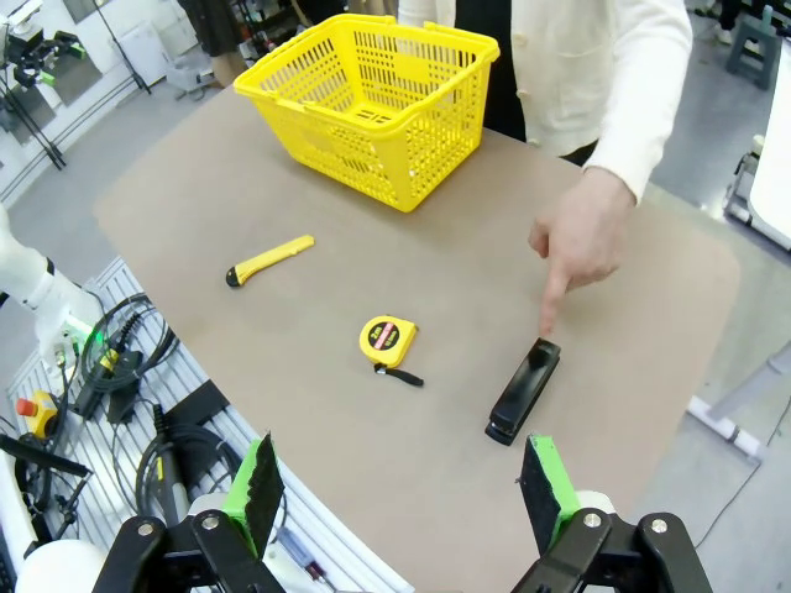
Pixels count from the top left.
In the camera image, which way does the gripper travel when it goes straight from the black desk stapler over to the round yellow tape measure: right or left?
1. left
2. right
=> 1
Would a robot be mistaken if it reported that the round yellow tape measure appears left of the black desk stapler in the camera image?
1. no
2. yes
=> 1
